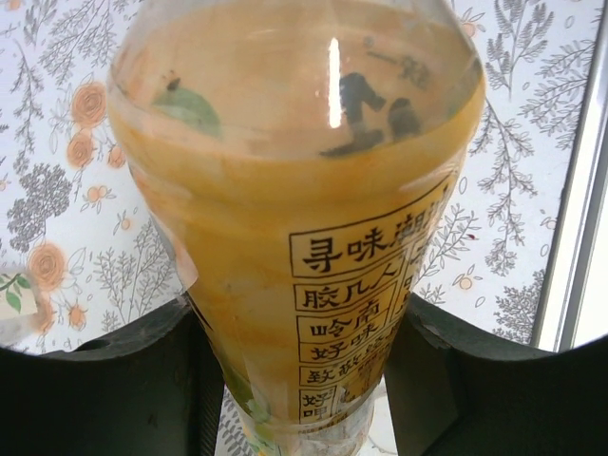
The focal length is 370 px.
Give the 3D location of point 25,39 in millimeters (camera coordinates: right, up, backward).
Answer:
(-258, 177, -345)

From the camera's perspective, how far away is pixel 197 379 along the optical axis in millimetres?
96

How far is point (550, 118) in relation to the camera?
0.24m

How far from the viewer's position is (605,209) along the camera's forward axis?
22.6 cm

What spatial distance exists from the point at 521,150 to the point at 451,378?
0.22 metres

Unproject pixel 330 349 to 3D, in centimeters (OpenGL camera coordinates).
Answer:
(0.6, -2.6, -7.9)

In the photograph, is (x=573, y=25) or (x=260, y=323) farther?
(x=573, y=25)

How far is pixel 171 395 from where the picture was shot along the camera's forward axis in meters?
0.08

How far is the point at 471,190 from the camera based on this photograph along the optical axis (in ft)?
0.80

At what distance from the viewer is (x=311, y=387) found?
0.09m

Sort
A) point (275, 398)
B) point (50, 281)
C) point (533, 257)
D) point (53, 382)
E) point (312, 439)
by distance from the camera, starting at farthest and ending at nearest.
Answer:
point (50, 281), point (533, 257), point (312, 439), point (275, 398), point (53, 382)

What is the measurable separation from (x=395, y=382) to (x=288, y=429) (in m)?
0.04

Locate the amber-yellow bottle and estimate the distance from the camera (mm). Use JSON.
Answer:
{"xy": [295, 190], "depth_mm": 50}

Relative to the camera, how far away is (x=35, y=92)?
0.34m

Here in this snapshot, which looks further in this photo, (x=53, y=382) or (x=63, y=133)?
(x=63, y=133)

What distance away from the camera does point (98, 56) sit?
324mm

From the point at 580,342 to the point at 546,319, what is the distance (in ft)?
0.07

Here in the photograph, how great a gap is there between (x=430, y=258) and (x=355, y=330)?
0.611 ft
